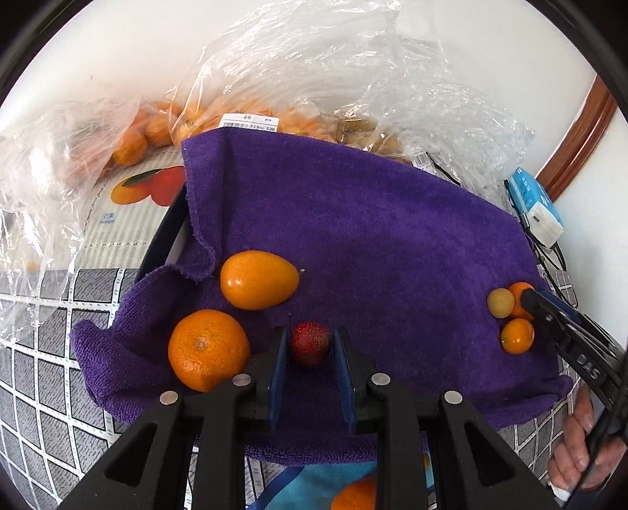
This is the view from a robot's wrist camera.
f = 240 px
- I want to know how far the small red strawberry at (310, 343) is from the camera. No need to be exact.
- approximately 11 cm
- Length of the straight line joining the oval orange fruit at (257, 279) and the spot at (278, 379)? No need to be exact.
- approximately 5 cm
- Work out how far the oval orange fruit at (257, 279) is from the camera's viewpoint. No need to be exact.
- approximately 11 cm
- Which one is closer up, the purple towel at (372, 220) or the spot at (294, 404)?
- the spot at (294, 404)
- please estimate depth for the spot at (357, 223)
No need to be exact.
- approximately 18 cm
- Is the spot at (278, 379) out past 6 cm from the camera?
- yes
